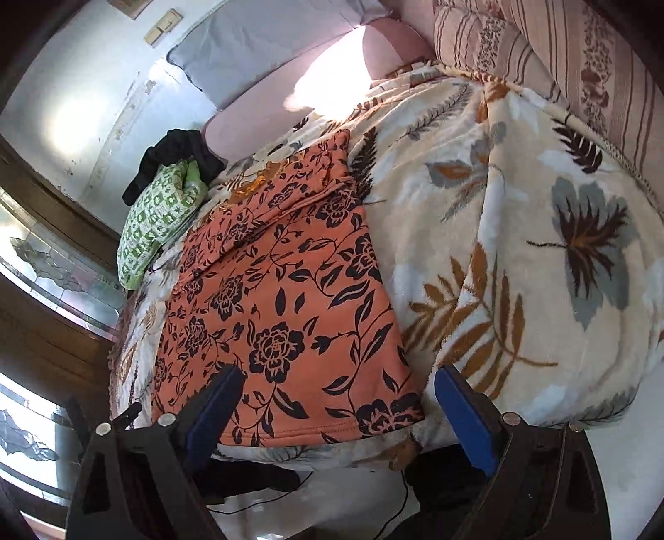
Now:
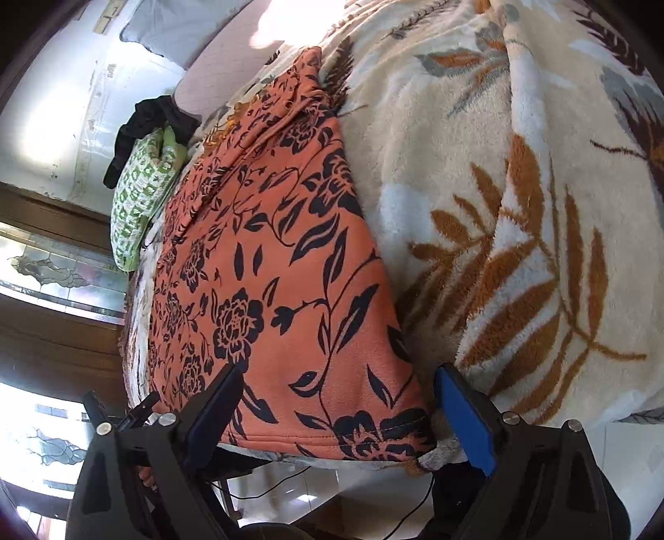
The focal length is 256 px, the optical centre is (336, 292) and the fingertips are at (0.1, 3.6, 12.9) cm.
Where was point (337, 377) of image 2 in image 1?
[362, 379]
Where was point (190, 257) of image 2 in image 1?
[224, 291]
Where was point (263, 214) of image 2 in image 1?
[306, 270]
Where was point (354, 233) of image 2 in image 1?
[378, 293]
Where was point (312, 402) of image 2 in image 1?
[341, 398]
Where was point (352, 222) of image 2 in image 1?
[377, 286]
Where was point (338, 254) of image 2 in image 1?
[367, 305]
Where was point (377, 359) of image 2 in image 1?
[389, 365]
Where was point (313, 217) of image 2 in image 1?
[349, 280]
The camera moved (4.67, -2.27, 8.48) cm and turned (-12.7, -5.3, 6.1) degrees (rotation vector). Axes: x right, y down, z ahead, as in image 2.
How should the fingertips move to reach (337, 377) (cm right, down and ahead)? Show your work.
Match in image 1: (362, 379)
Lens distortion: small
With the camera's turn undone = (362, 379) rotated by (12.7, 5.3, -6.1) degrees = (390, 316)
Disparity in y = 316 − 377 = -61 px
Pixels from centre = 316 − 292 = 24 px
Depth = (focal length × move down − pixels from centre × move ahead) / disparity = (256 × (-2.27) − 24 × 8.48) / (-61) = (-581.12 − 203.52) / (-61) = -784.64 / (-61) = 12.9 cm
Right of the camera ≈ 0.1 cm
Down from the camera ≈ 4.5 cm
Offset = (right, down, depth) − fingertips = (0.1, 4.5, 12.9) − (0.1, 3.6, 12.9) = (0.0, 0.9, 0.0) cm
If I closed now, would that point be between the fingertips? yes
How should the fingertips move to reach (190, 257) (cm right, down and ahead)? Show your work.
Match in image 1: (224, 291)
Lens distortion: too large to triangulate
Estimated depth ≈ 28.9 cm
Right of the camera ≈ -18.8 cm
Down from the camera ≈ -4.5 cm
Offset = (right, down, depth) − fingertips = (-18.8, -4.5, 28.9) − (0.1, 3.6, 12.9) = (-18.9, -8.1, 16.0) cm
If I closed now, would that point be between the fingertips? no
